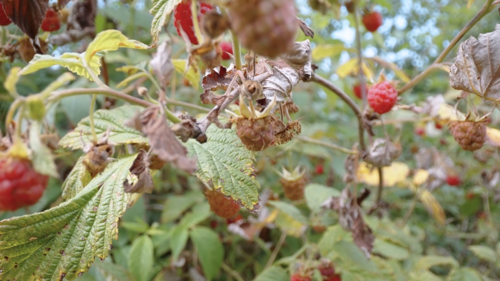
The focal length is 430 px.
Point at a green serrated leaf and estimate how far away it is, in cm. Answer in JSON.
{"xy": [103, 126], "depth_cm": 18.9}
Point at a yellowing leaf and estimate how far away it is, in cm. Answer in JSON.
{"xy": [111, 43], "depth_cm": 14.8}
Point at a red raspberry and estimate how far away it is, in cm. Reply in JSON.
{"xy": [221, 204], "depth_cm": 19.7}
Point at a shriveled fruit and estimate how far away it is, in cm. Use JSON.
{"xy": [256, 133], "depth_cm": 13.6}
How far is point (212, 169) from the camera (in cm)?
16.4
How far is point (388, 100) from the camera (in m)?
0.188
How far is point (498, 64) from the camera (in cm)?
15.3
